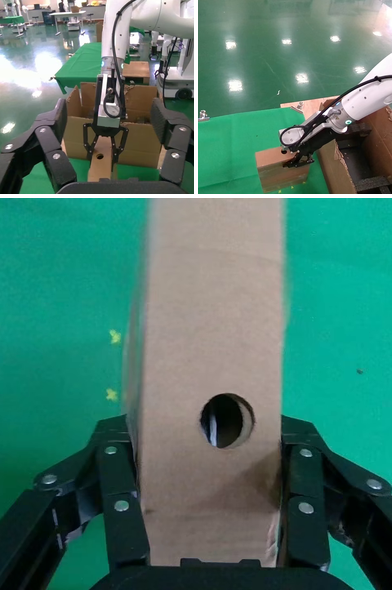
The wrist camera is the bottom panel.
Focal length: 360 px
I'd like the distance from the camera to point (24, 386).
About 31.8 cm.
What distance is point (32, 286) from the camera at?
About 32.8 cm.
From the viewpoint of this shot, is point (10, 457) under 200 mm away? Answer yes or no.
No.
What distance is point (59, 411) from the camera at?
About 32.0 cm.
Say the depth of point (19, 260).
About 32.8 cm.
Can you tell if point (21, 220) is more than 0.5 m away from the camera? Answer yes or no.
No.
